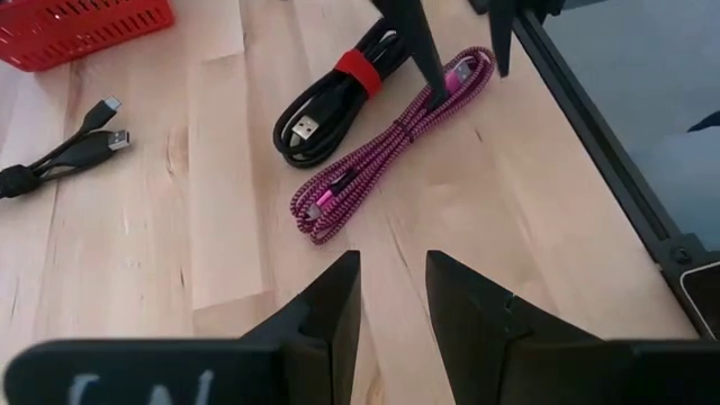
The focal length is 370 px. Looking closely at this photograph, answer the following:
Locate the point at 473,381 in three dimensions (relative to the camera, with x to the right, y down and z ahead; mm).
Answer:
(22, 36, 73)

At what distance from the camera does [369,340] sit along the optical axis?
18.2 centimetres

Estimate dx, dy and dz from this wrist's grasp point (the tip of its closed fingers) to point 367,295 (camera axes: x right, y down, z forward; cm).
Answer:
(-0.8, 2.8, 8.2)

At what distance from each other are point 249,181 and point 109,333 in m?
0.11

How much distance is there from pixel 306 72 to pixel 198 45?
98 millimetres

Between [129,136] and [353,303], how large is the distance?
24.9cm

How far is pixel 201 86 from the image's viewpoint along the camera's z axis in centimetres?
26.9

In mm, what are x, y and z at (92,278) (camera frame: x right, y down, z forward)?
(-159, 42, 212)

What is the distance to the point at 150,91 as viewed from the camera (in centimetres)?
27.2

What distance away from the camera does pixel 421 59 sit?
0.17 m

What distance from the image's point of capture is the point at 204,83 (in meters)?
0.27

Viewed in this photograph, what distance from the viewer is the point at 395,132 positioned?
217 millimetres

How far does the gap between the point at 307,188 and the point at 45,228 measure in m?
0.18

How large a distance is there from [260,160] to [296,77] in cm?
7.2

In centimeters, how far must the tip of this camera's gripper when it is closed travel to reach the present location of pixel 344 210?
9.8

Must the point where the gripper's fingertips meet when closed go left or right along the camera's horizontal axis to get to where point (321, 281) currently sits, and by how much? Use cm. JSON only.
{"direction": "left", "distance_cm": 2.0}

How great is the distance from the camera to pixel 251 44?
28.3 centimetres

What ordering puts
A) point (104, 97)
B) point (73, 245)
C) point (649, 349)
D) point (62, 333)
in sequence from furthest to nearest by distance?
point (104, 97) → point (73, 245) → point (62, 333) → point (649, 349)

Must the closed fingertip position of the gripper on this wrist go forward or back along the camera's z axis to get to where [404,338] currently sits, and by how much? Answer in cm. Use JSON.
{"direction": "forward", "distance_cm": 7.1}

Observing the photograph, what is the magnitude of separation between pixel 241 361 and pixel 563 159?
226 mm

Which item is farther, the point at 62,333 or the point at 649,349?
the point at 62,333

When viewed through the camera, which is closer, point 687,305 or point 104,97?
point 687,305

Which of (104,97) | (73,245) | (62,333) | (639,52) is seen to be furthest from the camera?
(639,52)

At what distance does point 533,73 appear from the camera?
243 millimetres

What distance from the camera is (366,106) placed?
245mm

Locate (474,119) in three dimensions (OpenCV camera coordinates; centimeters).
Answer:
(7.1, -5.5, 23.2)

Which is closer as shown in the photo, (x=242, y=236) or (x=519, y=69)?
(x=242, y=236)
